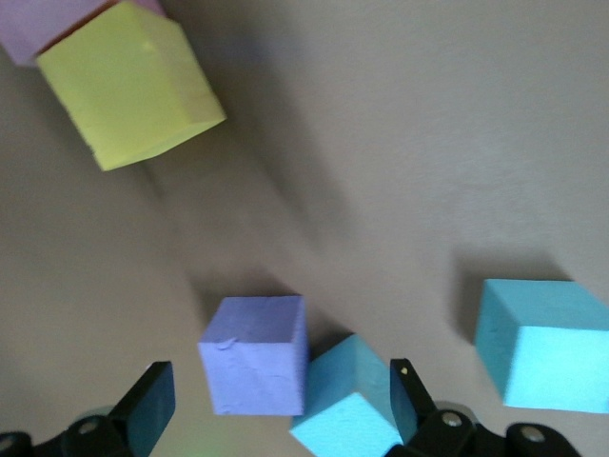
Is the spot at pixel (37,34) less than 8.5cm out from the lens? No.
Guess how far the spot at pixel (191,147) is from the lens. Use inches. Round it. 10in.
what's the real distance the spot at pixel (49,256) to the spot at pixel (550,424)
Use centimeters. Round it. 42cm.
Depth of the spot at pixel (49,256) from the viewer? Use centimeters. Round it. 29cm.
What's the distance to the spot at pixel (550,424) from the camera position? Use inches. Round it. 12in.
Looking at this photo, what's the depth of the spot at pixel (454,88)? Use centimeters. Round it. 22cm.
